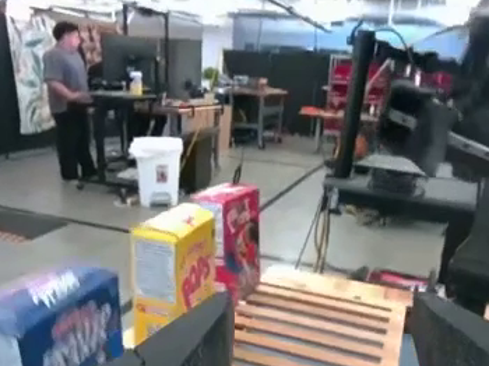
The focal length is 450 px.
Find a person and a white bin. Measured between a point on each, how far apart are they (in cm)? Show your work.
Person: pixel (73, 95), depth: about 413.9 cm
White bin: pixel (155, 168), depth: about 420.5 cm
Gap across the image: about 99.8 cm
Depth gap = 420.5 - 413.9 = 6.6 cm
Total distance = sqrt(gap across the image^2 + depth gap^2) = sqrt(99.8^2 + 6.6^2) = 100.0 cm
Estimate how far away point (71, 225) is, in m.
3.647
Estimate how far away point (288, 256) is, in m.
3.420
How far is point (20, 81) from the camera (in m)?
5.409
